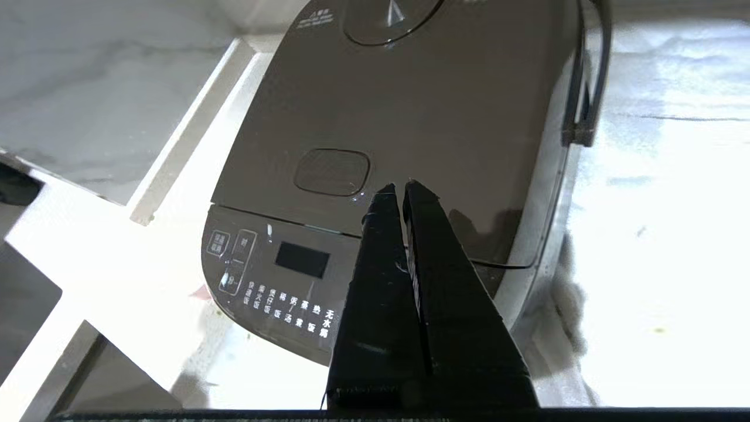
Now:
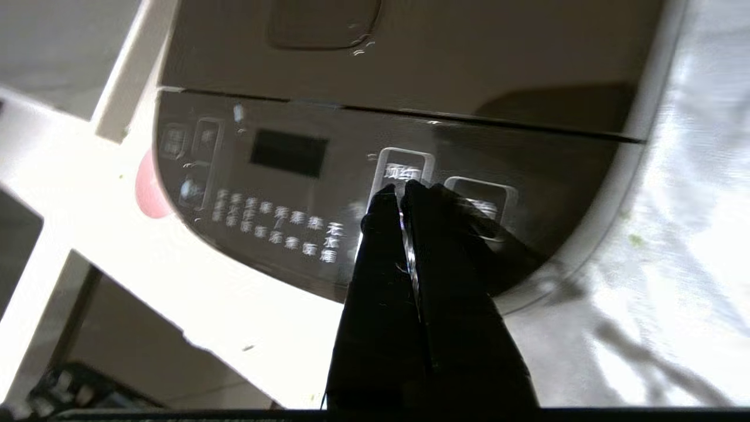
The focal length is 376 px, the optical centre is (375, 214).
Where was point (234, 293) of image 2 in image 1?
[234, 368]
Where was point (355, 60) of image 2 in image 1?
[351, 204]
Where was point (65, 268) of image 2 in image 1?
[74, 337]
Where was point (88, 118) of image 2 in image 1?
[123, 205]
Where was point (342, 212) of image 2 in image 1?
[336, 303]
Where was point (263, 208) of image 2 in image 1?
[281, 297]
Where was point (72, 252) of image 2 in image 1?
[84, 322]
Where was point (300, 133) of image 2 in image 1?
[311, 247]
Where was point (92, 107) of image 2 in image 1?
[128, 196]
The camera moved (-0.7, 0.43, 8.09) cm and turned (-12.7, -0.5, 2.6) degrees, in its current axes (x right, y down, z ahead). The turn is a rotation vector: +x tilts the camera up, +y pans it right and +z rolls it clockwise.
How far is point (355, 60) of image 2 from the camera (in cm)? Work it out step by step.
Match in image 1: (351, 204)
Lens distortion: small
With the camera's turn undone = (351, 204) rotated by (12.7, 0.5, -2.6) degrees = (351, 120)
Parallax in y = 120 − 60 = 60 px
Pixels from centre = 120 − 214 = -94 px
Depth = (focal length × move down − pixels from centre × move ahead) / parallax = (376 × 0.43 − (-94) × 8.09) / 60 = (161.68 − (-760.46)) / 60 = 922.14 / 60 = 15.4 cm
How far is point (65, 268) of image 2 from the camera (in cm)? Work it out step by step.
Match in image 1: (74, 337)
Lens distortion: small
With the camera's turn undone = (74, 337) rotated by (12.7, 0.5, -2.6) degrees = (98, 262)
Parallax in x = 98 − 65 = 33 px
Pixels from centre = 98 − 375 = -277 px
Depth = (focal length × move right − pixels from centre × move ahead) / parallax = (376 × (-0.7) − (-277) × 8.09) / 33 = (-263.2 − (-2240.93)) / 33 = 1977.73 / 33 = 59.9 cm
